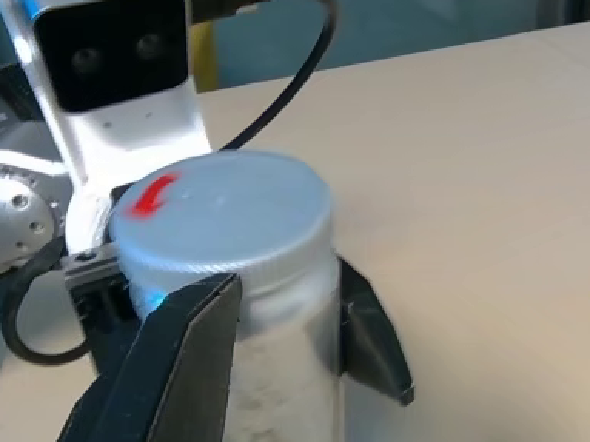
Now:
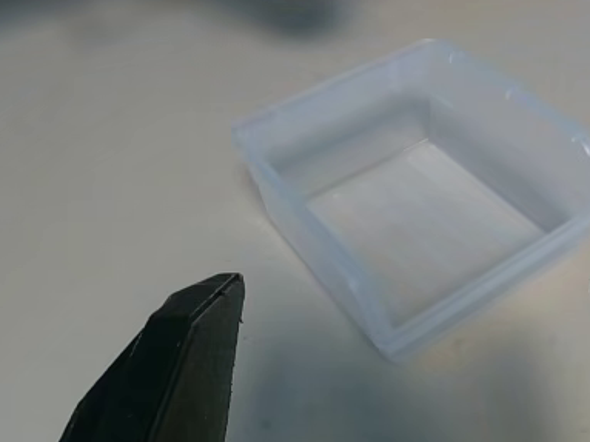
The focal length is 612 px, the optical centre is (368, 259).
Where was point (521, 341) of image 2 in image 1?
out of view
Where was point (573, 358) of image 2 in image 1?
out of view
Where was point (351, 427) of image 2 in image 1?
out of view
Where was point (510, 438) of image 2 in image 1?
out of view
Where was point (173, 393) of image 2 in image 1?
on the gripper
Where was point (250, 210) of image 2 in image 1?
out of view
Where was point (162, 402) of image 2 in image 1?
on the gripper
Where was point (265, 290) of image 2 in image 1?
out of view
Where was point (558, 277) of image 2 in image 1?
out of view
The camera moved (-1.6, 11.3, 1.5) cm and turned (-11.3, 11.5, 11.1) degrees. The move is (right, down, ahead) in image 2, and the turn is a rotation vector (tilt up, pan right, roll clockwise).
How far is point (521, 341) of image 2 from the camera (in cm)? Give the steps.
Match in image 1: out of view, so can't triangulate
Depth by eye: about 20.9 cm
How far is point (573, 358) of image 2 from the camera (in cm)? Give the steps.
Match in image 1: out of view, so can't triangulate
Depth by eye: about 20.3 cm
